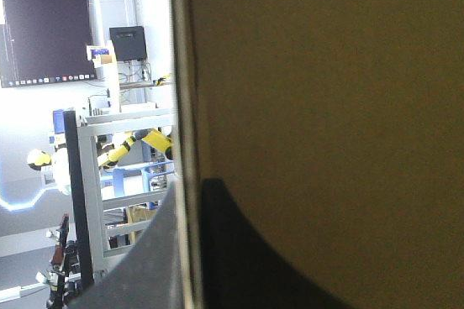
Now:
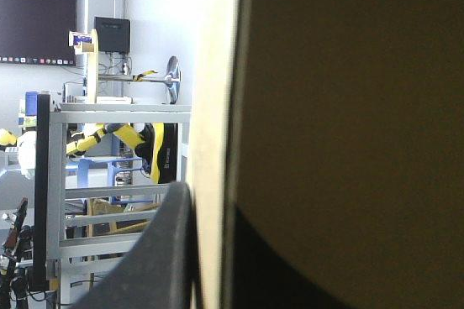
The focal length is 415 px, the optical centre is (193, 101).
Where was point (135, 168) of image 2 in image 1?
[168, 171]
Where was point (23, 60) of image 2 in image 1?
[46, 80]
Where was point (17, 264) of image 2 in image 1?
[66, 278]
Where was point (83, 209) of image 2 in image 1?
[123, 218]
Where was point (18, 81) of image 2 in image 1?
[45, 101]
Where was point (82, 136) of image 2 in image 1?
[113, 146]
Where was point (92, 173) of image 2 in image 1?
[127, 181]
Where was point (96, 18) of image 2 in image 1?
[110, 29]
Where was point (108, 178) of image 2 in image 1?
[144, 184]
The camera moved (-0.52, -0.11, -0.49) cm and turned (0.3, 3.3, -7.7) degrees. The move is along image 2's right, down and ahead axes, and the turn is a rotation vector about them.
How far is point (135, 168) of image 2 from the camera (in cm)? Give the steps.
In image 1: (168, 171)
Lens distortion: small
Corrected for the turn = (168, 171) rotated by (-0.3, -3.3, 7.7) degrees = (135, 168)
Shift in x = 135 - 135 = 0 px, too small to triangulate
Depth ≈ 453.0 cm
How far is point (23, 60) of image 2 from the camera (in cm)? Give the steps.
In image 1: (46, 80)
Lens distortion: small
Corrected for the turn = (46, 80) rotated by (-0.3, -3.3, 7.7) degrees = (23, 60)
Shift in x = 23 - 23 = 0 px, too small to triangulate
Depth ≈ 529.2 cm
